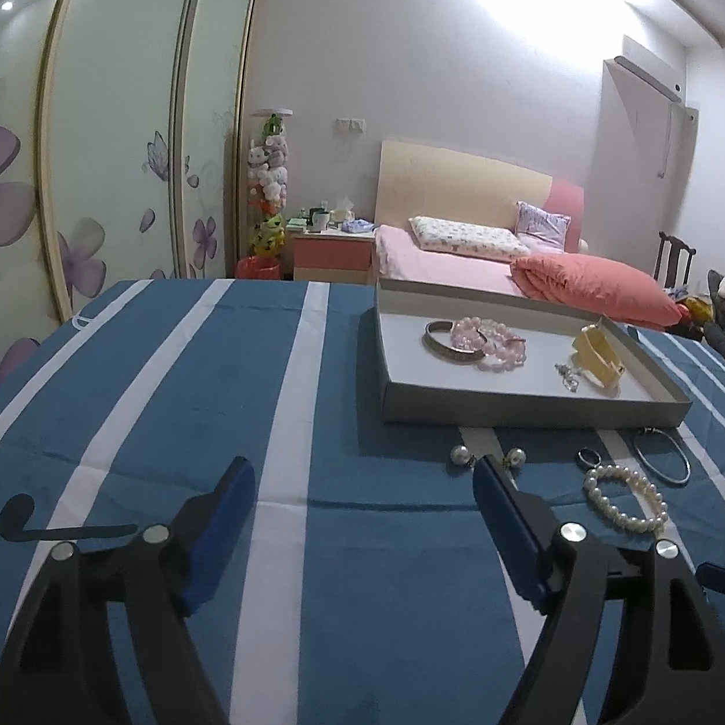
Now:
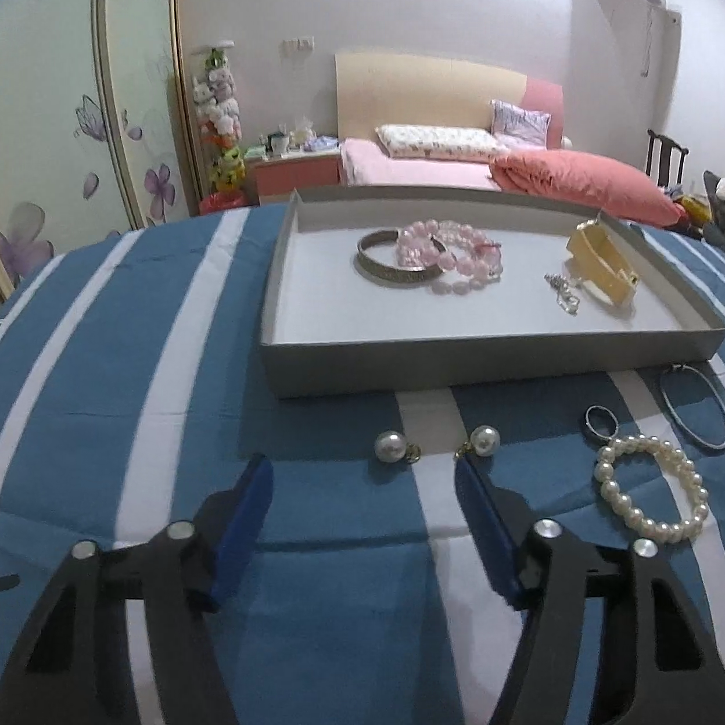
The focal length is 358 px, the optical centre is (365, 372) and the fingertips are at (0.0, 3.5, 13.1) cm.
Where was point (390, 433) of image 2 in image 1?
[460, 446]
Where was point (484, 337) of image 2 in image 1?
[520, 394]
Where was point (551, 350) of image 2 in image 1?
[558, 408]
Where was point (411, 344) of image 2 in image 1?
[477, 394]
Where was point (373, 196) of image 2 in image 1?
[434, 294]
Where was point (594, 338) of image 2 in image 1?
[589, 402]
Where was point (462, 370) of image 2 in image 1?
[502, 417]
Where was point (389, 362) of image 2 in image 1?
[460, 405]
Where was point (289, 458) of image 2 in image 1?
[391, 457]
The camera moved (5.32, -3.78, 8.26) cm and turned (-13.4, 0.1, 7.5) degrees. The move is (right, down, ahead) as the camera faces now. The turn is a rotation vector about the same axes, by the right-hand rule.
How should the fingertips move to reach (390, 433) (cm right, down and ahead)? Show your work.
In image 1: (460, 446)
Lens distortion: small
With the camera's turn undone = (460, 446) rotated by (13.4, -0.1, -7.5) degrees = (461, 349)
Shift in y = 349 - 433 = -84 px
Pixels from centre = 349 - 372 = -23 px
Depth = (focal length * move down - pixels from centre * move ahead) / shift = (358 * (-3.78) - (-23) * 8.26) / (-84) = (-1353.24 - (-189.98)) / (-84) = -1163.26 / (-84) = 13.8 cm
Right of the camera = (x - centre x) * depth / focal length = (390 - 365) * 13.8 / 358 = 1.0 cm
Down from the camera = (y - centre y) * depth / focal length = (433 - 372) * 13.8 / 358 = 2.4 cm
Offset = (right, down, depth) - fingertips = (1.0, 2.4, 13.8) - (0.0, 3.5, 13.1) = (1.0, -1.1, 0.7) cm
Between the fingers? maybe
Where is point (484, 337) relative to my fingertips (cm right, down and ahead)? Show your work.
In image 1: (520, 394)
Lens distortion: small
With the camera's turn undone = (520, 394) rotated by (13.4, -0.1, -7.5) degrees = (518, 289)
Shift in y = 289 - 337 = -48 px
Pixels from centre = 289 - 372 = -83 px
Depth = (focal length * move down - pixels from centre * move ahead) / shift = (358 * (-3.78) - (-83) * 8.26) / (-48) = (-1353.24 - (-685.58)) / (-48) = -667.66 / (-48) = 13.9 cm
Right of the camera ~ 4.8 cm
Down from the camera ~ -1.4 cm
Offset = (right, down, depth) - fingertips = (4.8, -1.4, 13.9) - (0.0, 3.5, 13.1) = (4.8, -4.9, 0.8) cm
Between the fingers? no
